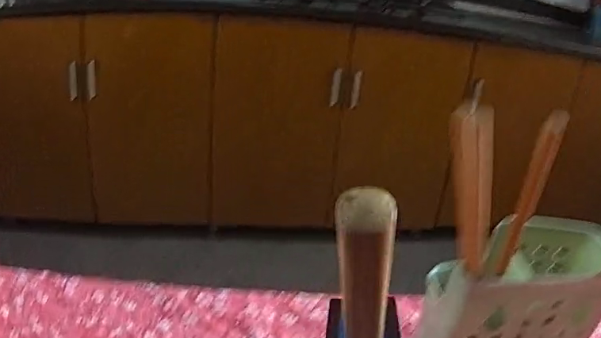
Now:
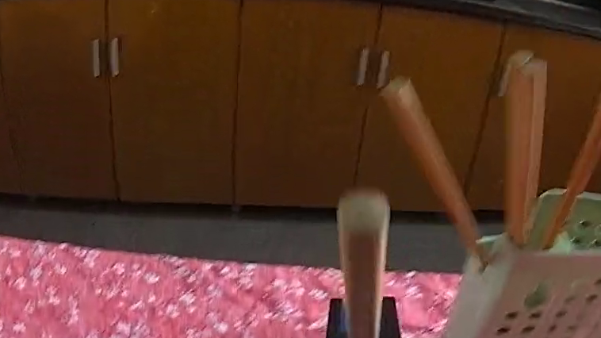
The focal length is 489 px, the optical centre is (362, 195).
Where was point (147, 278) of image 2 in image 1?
[125, 305]
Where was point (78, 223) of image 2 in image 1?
[58, 247]
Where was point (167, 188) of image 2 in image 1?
[145, 209]
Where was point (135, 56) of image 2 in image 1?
[112, 79]
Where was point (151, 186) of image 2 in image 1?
[128, 208]
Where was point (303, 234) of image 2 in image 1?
[279, 254]
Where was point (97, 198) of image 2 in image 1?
[75, 220]
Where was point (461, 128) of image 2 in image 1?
[434, 146]
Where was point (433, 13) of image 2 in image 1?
[405, 33]
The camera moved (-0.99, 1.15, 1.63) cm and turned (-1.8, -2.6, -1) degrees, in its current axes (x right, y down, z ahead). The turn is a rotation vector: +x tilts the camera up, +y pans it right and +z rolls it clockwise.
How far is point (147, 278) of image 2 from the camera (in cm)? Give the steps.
Match in image 1: (125, 305)
Lens distortion: too large to triangulate
Depth: about 38.3 cm
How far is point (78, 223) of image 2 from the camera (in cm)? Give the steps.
Match in image 1: (58, 247)
Lens distortion: too large to triangulate
Depth: about 137.6 cm
